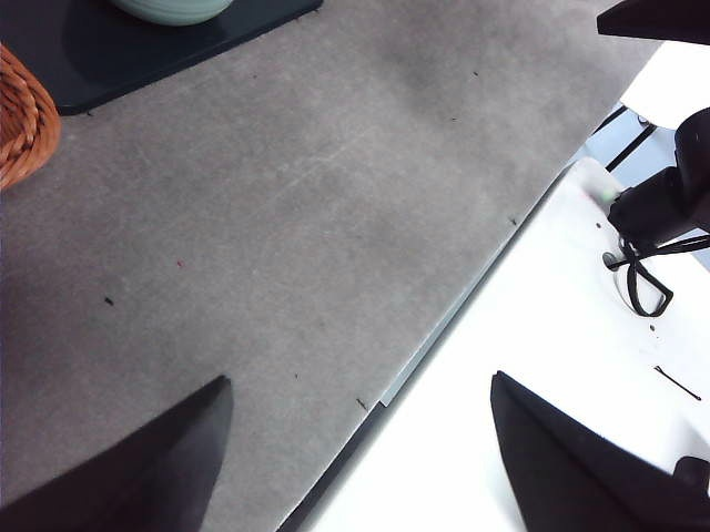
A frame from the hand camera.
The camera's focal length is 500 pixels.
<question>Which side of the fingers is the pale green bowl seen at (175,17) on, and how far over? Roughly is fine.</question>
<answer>0.12 m left</answer>
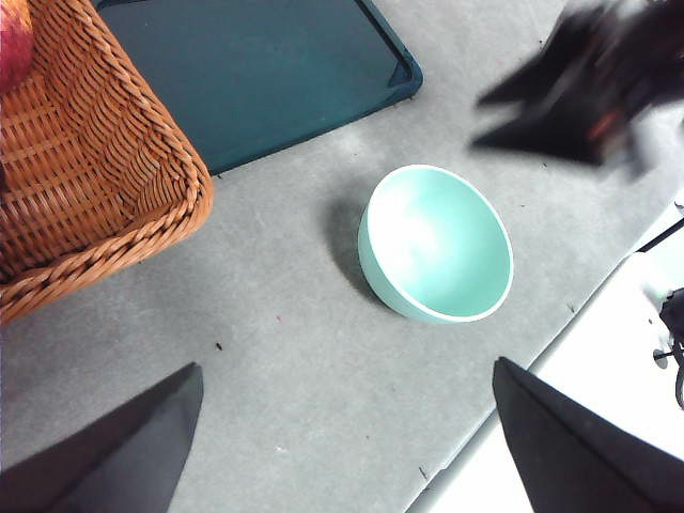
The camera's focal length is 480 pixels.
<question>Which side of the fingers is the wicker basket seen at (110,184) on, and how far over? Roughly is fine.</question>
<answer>0.15 m left</answer>
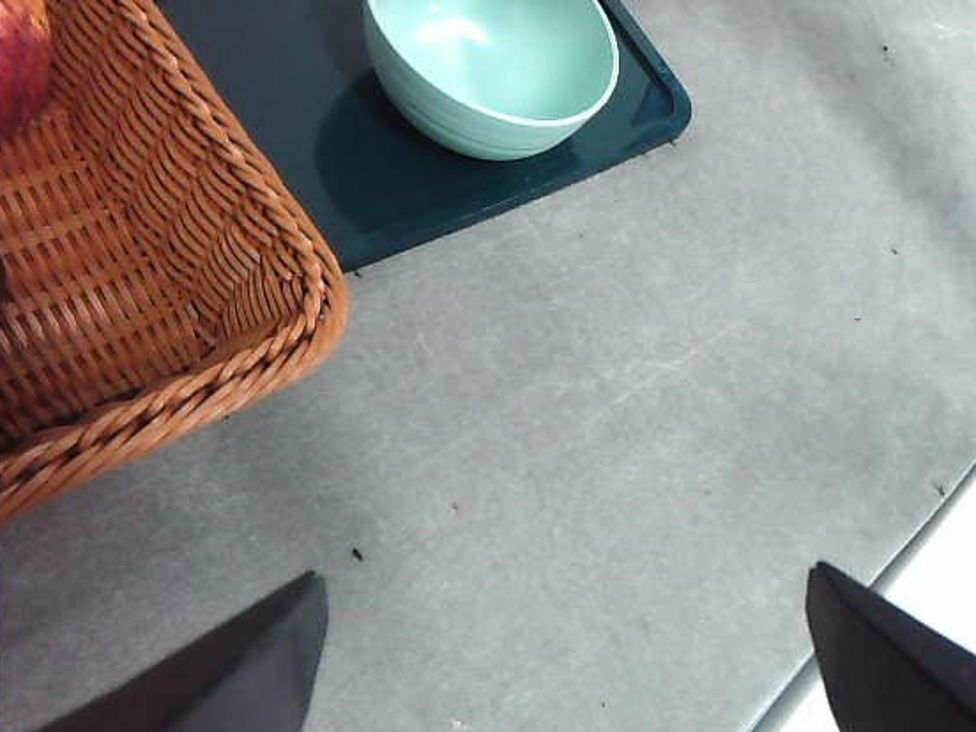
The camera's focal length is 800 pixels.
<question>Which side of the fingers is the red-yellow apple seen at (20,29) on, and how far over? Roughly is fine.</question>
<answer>0.18 m left</answer>
